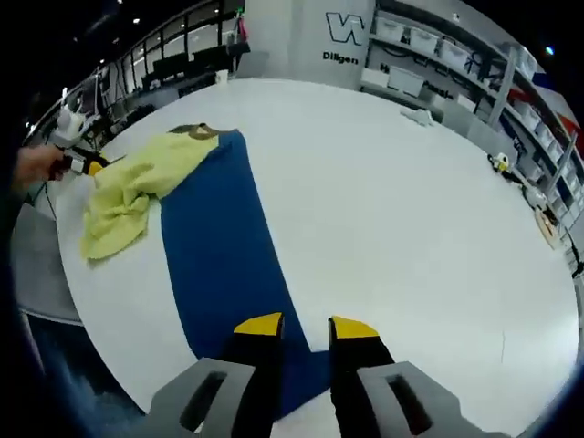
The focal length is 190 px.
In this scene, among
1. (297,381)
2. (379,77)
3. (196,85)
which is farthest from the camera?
(196,85)

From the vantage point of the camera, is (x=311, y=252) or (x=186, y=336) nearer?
(x=186, y=336)

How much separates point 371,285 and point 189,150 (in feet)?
1.207

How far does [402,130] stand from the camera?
1.548 feet

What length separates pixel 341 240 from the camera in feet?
0.685

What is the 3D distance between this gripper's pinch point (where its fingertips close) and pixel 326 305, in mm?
39

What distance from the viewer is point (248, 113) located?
0.436 metres

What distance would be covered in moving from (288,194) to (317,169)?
2.91 inches

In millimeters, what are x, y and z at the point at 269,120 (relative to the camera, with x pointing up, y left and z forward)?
(254, 78, 402)

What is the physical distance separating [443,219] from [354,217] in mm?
158

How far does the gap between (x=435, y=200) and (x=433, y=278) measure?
0.522ft

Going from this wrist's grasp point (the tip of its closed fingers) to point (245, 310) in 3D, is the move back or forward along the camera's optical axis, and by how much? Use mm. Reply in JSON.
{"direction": "forward", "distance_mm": 25}

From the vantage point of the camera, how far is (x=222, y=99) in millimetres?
551

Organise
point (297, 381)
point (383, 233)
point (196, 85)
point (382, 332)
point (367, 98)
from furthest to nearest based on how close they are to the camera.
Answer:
point (196, 85)
point (367, 98)
point (383, 233)
point (382, 332)
point (297, 381)

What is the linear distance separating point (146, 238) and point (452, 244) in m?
0.415

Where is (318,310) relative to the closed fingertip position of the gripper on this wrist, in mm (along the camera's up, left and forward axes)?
(-17, -2, 32)

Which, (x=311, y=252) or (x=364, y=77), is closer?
(x=311, y=252)

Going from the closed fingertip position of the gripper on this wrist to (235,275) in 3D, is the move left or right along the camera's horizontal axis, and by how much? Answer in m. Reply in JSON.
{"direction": "left", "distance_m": 0.075}

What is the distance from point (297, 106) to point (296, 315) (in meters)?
0.551

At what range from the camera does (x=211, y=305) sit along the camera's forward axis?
152 millimetres

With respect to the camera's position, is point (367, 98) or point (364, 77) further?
point (364, 77)

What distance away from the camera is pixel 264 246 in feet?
0.642

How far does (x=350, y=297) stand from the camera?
16.9 cm

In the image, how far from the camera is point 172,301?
5.83 inches

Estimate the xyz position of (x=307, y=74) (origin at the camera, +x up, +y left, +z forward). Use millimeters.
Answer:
(2095, -61, 2013)

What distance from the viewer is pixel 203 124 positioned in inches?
15.06

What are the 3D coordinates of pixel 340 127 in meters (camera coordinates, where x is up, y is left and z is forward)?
(0.240, -0.091, 0.408)
